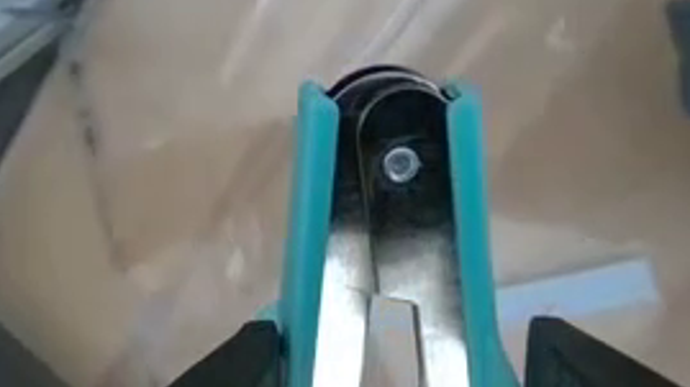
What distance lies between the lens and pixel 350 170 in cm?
10.1

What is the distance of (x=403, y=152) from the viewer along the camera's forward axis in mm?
100

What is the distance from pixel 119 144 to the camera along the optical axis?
0.213 meters

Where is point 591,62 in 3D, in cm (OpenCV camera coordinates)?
(5.1, -2.7, 17.4)

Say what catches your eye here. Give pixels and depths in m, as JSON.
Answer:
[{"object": "teal staple remover", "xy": [391, 260], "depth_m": 0.101}]

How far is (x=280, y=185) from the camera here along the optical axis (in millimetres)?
201

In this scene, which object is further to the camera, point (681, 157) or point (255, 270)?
point (255, 270)

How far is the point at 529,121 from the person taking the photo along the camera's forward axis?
0.591ft

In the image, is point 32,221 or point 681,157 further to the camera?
point 32,221

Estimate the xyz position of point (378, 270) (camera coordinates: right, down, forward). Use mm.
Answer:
(4, 9, 101)

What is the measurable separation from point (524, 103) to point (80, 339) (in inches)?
5.35

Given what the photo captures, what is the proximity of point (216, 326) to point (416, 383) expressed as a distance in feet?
0.401

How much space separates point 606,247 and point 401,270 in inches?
3.69

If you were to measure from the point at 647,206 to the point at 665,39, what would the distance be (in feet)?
0.113

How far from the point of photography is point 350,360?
0.335 feet

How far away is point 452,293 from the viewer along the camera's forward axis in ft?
0.328

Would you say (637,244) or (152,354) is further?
(152,354)

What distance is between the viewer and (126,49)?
0.207m
